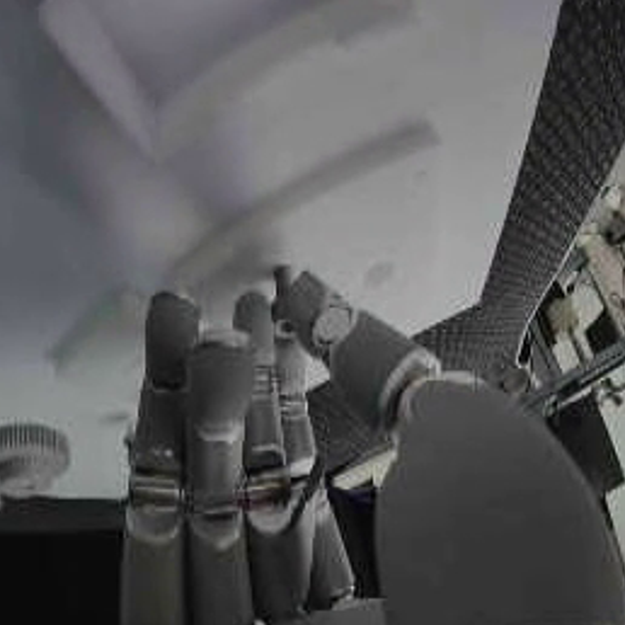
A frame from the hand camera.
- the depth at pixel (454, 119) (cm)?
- approx. 11.1 centimeters
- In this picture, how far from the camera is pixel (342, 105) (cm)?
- approx. 9.8 centimeters
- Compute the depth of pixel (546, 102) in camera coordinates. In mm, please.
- approx. 116 millimeters
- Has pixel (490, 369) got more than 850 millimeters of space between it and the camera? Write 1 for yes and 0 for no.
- 0
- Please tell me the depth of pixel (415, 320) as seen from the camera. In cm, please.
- approx. 23.2 centimeters
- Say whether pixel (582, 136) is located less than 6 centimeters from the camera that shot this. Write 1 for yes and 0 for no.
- 0
